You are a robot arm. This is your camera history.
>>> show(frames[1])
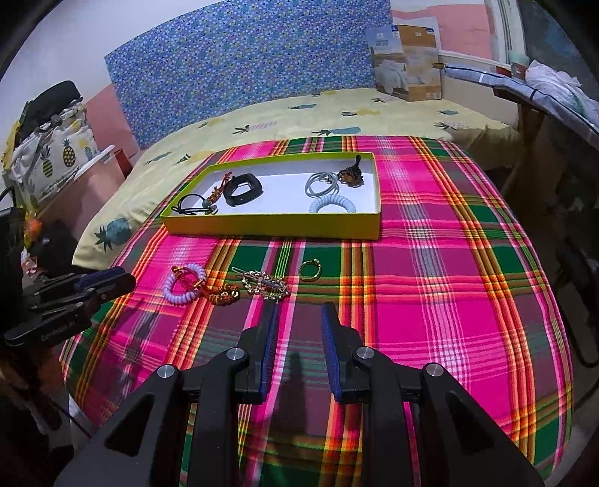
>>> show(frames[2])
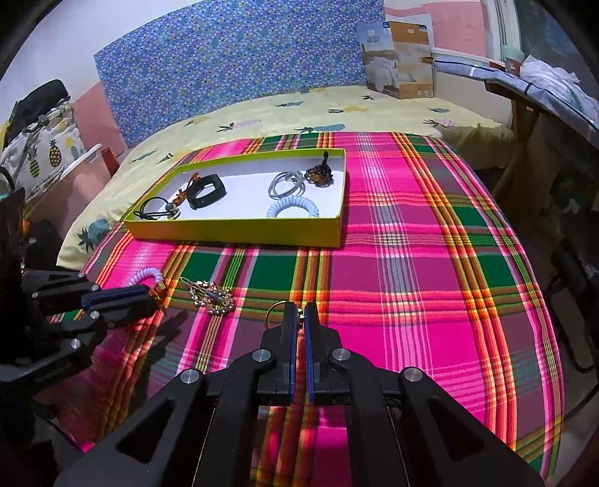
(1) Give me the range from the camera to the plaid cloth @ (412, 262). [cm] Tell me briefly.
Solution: The plaid cloth @ (412, 262) sits 18.0 centimeters from the camera.
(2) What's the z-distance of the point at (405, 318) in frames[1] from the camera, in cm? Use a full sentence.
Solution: The point at (405, 318) in frames[1] appears at a camera distance of 16.1 centimeters.
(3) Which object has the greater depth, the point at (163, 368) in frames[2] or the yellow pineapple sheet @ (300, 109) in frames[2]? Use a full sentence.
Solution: Comparing the point at (163, 368) in frames[2] with the yellow pineapple sheet @ (300, 109) in frames[2], the object at greater depth is the yellow pineapple sheet @ (300, 109) in frames[2].
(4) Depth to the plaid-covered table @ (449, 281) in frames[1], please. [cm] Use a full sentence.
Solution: The z-distance from the camera to the plaid-covered table @ (449, 281) in frames[1] is 17.4 centimeters.
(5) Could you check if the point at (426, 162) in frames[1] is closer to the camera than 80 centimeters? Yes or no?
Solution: Yes
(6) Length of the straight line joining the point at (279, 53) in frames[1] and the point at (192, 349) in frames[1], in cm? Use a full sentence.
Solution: The estimated distance from the point at (192, 349) in frames[1] to the point at (279, 53) in frames[1] is 158.0 centimeters.
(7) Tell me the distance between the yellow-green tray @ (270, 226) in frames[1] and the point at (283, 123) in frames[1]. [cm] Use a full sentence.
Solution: The actual distance between the yellow-green tray @ (270, 226) in frames[1] and the point at (283, 123) in frames[1] is close to 82.8 centimeters.
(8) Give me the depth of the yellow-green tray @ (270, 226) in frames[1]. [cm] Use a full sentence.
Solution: The depth at the yellow-green tray @ (270, 226) in frames[1] is 23.9 centimeters.
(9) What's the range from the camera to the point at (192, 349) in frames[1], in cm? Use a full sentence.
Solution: From the lens, the point at (192, 349) in frames[1] is about 17.0 centimeters away.
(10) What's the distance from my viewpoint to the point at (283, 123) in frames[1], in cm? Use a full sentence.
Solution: Measured from the camera, the point at (283, 123) in frames[1] is 87.8 centimeters away.
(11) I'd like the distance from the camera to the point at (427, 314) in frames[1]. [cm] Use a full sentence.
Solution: The point at (427, 314) in frames[1] sits 15.9 centimeters from the camera.
